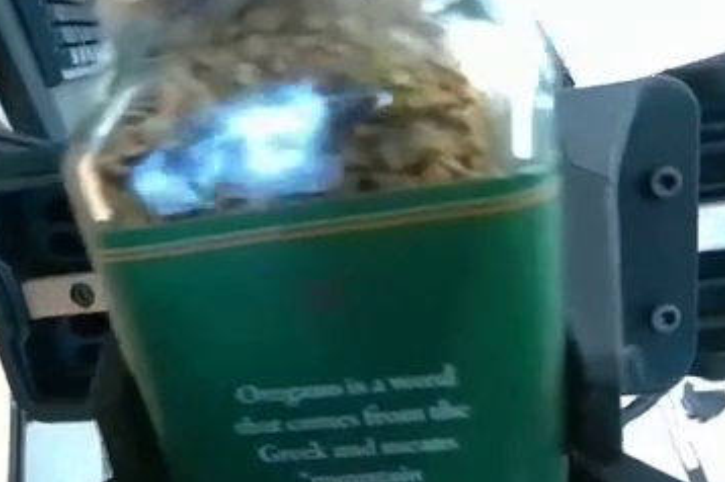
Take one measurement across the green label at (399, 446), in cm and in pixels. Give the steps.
Physical span ≈ 4.0 cm
Edges: (172, 476), (562, 426)
Span in pixels = √((562 − 172)² + (476 − 426)²) = 393 px
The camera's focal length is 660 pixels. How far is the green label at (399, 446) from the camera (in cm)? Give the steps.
Depth = focal length × physical span ÷ span in pixels = 660 × 4.0 ÷ 393 = 6.7 cm
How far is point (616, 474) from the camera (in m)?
0.081
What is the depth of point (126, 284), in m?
0.060
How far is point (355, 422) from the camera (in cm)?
6.5
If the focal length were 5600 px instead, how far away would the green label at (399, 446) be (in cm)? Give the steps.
Depth = focal length × physical span ÷ span in pixels = 5600 × 4.0 ÷ 393 = 57.0 cm
